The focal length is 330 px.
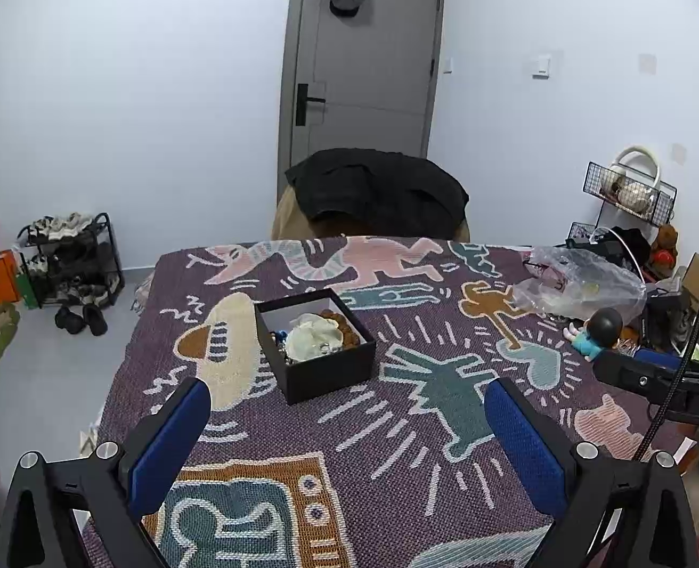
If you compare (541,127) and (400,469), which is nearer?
(400,469)

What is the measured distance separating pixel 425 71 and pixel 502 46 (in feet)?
1.984

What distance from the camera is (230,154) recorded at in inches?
62.17

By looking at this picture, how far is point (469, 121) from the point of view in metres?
1.430

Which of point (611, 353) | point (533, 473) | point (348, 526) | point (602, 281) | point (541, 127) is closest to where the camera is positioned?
point (533, 473)

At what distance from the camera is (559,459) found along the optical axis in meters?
0.064

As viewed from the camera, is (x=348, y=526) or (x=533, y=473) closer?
(x=533, y=473)

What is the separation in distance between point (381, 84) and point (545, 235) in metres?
1.198

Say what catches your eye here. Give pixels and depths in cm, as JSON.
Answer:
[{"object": "cream cloth pouch", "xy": [314, 337], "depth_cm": 36.4}, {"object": "shoe rack", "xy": [71, 260], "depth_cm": 135.7}, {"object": "patterned purple table cover", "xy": [396, 446], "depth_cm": 29.7}, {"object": "open black jewelry box", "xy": [330, 377], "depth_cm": 33.8}]

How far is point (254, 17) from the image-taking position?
47.69 inches

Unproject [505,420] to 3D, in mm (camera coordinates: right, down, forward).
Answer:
(53, 46, 95)

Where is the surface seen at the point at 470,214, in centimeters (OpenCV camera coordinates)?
(60.6, -34.5, 154.5)

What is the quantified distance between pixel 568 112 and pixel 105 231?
229.7 centimetres

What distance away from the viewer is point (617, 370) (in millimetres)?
137

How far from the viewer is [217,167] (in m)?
1.592

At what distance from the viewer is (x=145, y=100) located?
1264 millimetres

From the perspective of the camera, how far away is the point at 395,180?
0.833 metres

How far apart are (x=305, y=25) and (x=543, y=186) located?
1387 mm
